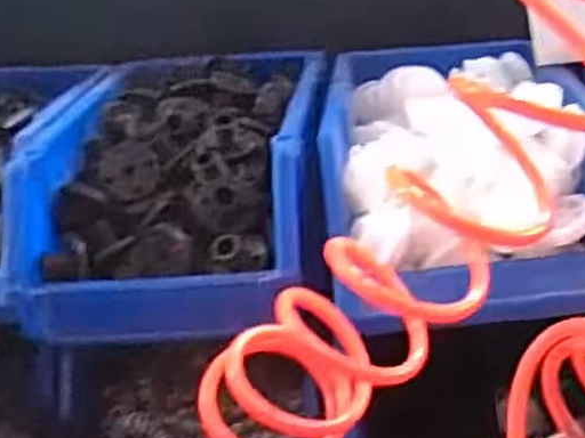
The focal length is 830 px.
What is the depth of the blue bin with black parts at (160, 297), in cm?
68.3
